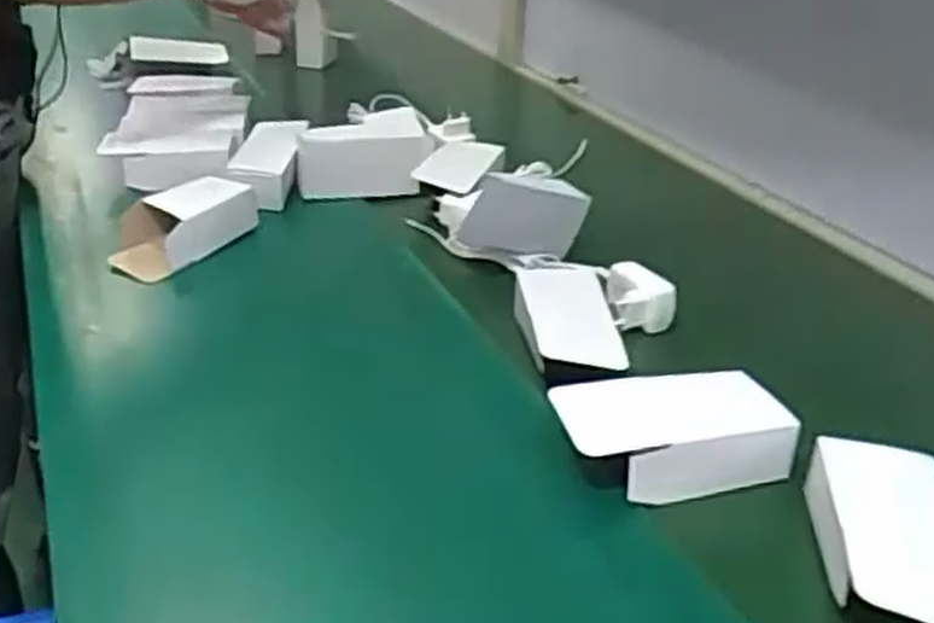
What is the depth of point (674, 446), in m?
0.589
